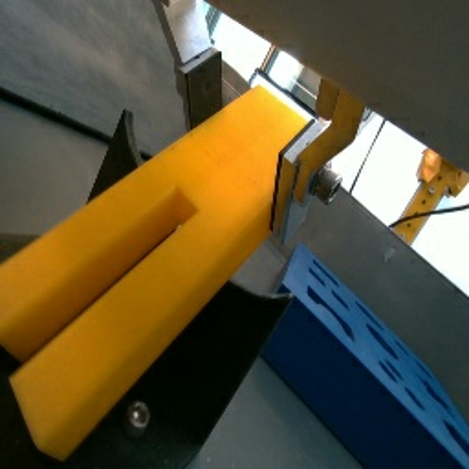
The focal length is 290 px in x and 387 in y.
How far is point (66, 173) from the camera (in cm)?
24.1
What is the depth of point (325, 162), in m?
0.10
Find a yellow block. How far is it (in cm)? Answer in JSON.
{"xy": [218, 178], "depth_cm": 12.2}
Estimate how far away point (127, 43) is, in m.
0.40
